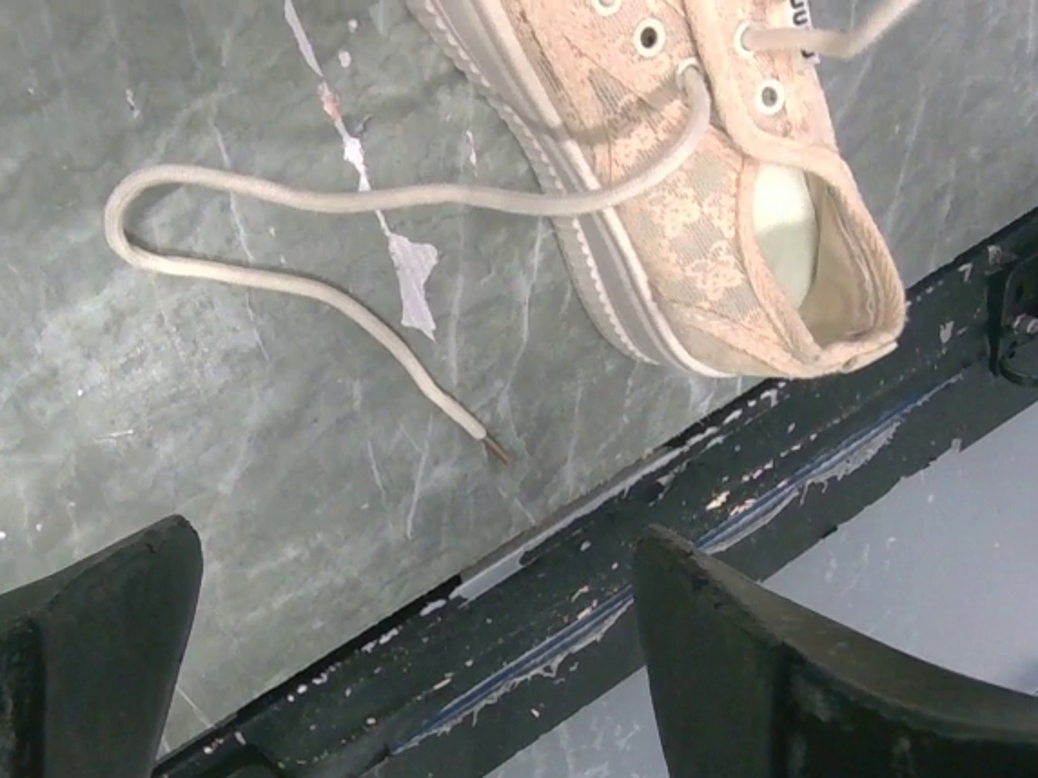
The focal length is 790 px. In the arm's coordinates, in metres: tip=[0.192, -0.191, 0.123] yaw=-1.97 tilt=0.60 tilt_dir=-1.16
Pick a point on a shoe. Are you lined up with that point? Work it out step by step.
Shoe: at (728, 258)
Where the gripper would land if lowered vertically: (267, 338)
Offset right in the picture ≈ 0.121 m
Offset up in the picture ≈ 0.028 m
Picture right, in the arm's axes = (cos(yaw), sin(yaw)) = (cos(-1.97), sin(-1.97)) = (-0.389, -0.921)
Picture up, in the arm's axes = (-sin(yaw), cos(yaw)) = (0.921, -0.389)
Move = offset right × picture right + offset up × picture up = 0.121 × (-0.389, -0.921) + 0.028 × (0.921, -0.389) = (-0.021, -0.122) m
Target = tip + move = (0.192, -0.191) + (-0.021, -0.122) = (0.171, -0.313) m
Distance to move = √((-0.021)² + (-0.122)²) = 0.124 m
Lined up (within 0.02 m)? 0.124 ≥ 0.02, so no
